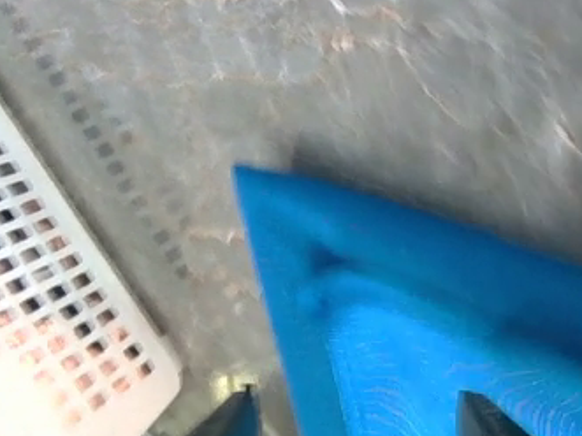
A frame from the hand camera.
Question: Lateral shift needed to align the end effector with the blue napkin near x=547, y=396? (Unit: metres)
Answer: From here, 0.038 metres to the right.

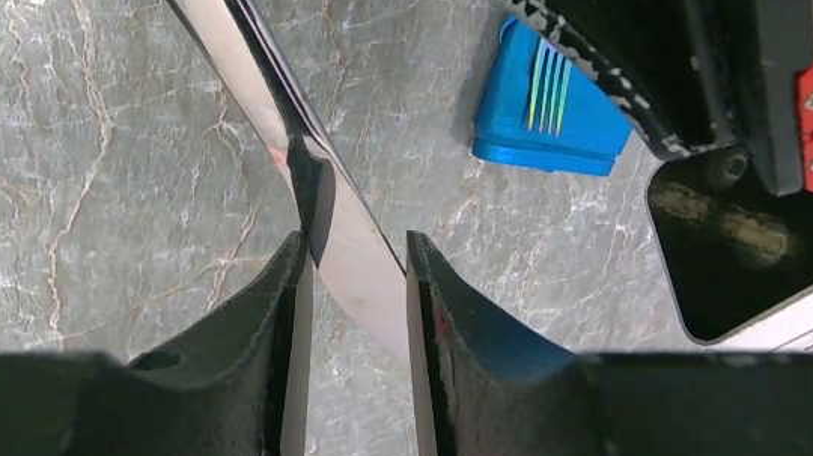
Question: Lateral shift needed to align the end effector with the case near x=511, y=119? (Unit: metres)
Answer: From here, 0.069 metres to the right.

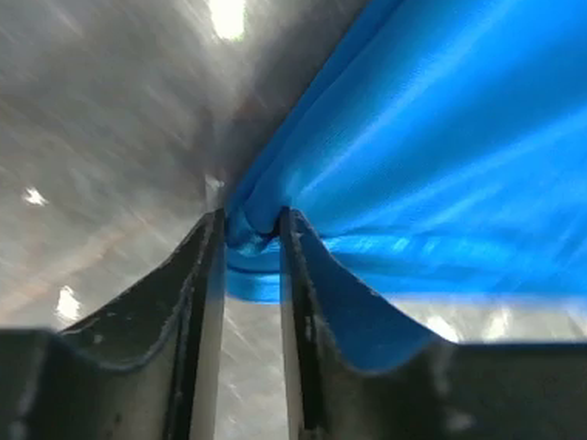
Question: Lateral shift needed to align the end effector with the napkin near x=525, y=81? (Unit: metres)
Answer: From here, 0.074 metres to the right.

